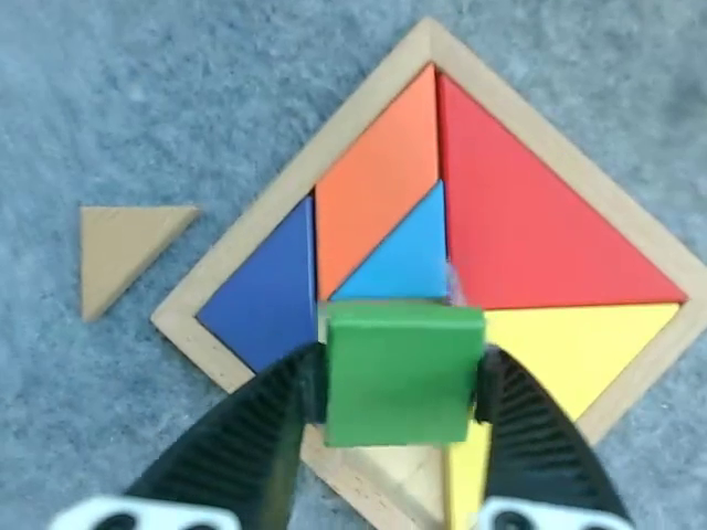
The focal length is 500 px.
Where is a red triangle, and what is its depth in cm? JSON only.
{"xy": [531, 221], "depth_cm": 14.2}
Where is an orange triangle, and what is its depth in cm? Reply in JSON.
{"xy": [375, 189], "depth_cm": 14.2}
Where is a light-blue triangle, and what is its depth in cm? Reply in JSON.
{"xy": [402, 265], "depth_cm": 14.2}
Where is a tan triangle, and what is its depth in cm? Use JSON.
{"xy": [115, 260], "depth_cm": 14.4}
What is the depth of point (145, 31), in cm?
15.3
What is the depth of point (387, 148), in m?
0.142
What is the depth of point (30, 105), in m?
0.153
